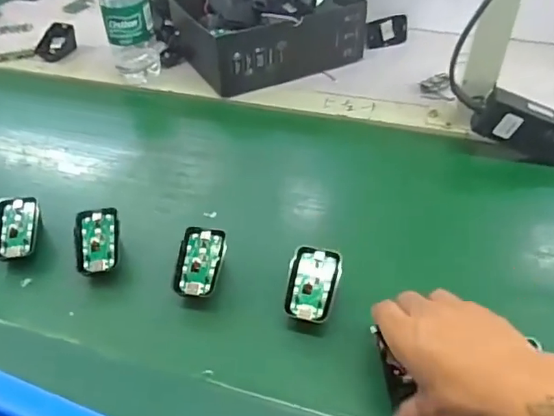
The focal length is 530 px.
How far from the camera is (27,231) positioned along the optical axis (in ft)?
1.77

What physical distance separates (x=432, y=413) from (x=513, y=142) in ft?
1.28

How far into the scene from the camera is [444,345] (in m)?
0.34

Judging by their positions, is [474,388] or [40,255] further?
[40,255]

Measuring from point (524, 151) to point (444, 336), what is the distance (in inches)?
14.58

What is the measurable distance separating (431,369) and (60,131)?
22.81 inches

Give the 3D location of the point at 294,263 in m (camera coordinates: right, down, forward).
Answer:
(0.015, 0.051, 0.490)

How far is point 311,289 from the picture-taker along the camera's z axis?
479 millimetres

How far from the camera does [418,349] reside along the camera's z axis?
1.147 ft

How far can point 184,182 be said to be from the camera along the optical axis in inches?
24.80

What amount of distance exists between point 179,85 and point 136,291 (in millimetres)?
370

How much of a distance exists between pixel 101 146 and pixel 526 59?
0.62 metres

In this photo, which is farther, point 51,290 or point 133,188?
point 133,188

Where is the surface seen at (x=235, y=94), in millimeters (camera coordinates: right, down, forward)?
(-59, -160, 745)

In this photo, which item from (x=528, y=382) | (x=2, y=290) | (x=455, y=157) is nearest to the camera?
(x=528, y=382)

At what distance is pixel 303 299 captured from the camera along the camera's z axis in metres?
0.48

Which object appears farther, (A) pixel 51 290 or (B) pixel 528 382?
(A) pixel 51 290

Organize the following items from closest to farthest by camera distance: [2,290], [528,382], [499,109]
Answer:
[528,382] < [2,290] < [499,109]

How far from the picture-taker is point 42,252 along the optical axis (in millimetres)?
555

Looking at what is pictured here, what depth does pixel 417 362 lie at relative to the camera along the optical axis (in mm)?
349

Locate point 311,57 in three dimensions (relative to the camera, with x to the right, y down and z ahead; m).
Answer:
(0.050, -0.220, 0.771)

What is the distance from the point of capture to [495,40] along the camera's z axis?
0.59 m

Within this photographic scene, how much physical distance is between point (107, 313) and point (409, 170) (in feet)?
1.41
